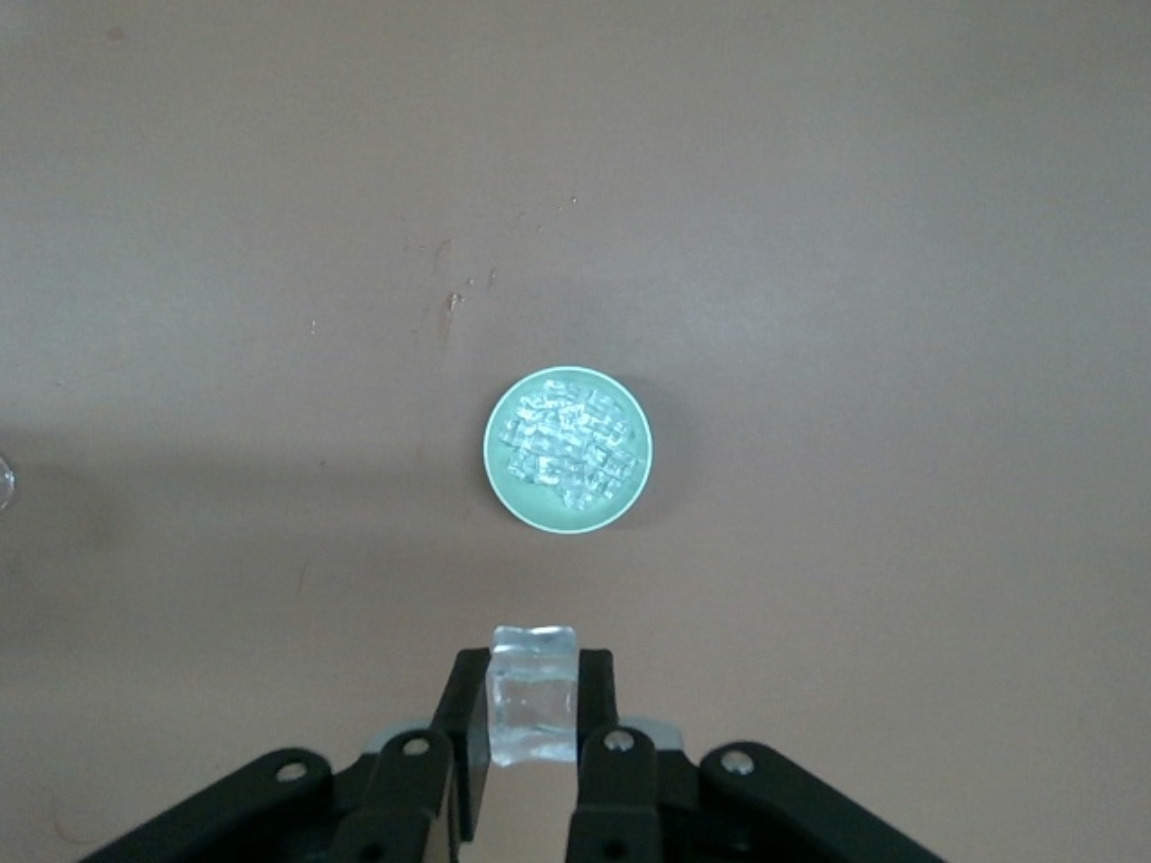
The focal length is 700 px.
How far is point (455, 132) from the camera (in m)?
0.59
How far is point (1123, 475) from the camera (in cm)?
60.0
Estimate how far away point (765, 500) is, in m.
0.61
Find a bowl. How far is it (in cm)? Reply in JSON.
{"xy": [567, 448], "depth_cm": 58.7}
